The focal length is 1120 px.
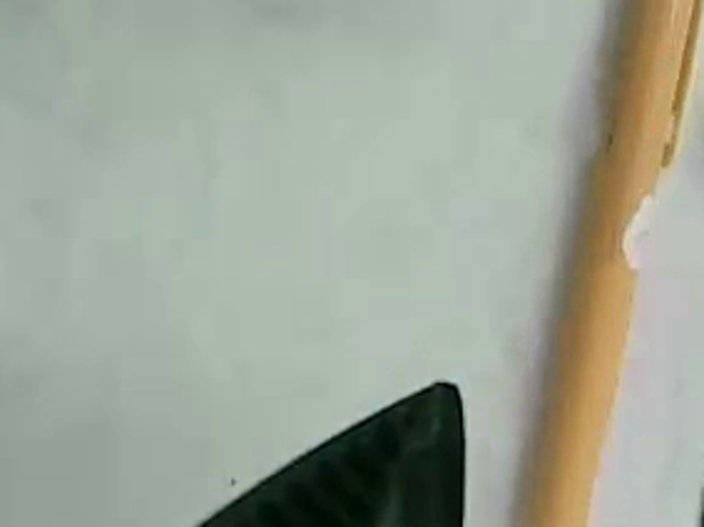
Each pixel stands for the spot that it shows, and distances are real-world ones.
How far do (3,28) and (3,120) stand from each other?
1.6cm

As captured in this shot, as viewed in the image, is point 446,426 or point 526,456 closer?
point 446,426

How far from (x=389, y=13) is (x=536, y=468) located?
93 millimetres

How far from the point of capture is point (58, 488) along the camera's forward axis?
219mm

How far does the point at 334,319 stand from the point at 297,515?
0.107 m

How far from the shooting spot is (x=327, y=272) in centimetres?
21.4

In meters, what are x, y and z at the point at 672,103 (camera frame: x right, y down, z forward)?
(0.061, -0.031, 0.208)

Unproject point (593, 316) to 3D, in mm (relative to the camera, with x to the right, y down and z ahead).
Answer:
(46, 10, 212)

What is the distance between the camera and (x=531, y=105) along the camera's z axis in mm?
211

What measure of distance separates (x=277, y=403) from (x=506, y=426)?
0.044 metres

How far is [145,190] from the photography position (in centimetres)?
21.2

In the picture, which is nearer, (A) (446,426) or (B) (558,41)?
(A) (446,426)

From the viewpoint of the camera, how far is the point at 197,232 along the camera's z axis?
21.3cm

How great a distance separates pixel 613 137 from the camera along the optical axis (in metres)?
0.210

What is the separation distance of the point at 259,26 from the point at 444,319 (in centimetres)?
6.5

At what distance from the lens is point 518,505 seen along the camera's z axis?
0.728ft

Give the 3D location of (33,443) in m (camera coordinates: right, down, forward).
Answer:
(-0.058, 0.033, 0.218)

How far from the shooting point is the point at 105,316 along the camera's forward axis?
8.45 inches

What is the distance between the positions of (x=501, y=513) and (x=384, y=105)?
8.4 centimetres

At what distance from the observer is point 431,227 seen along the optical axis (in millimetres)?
213
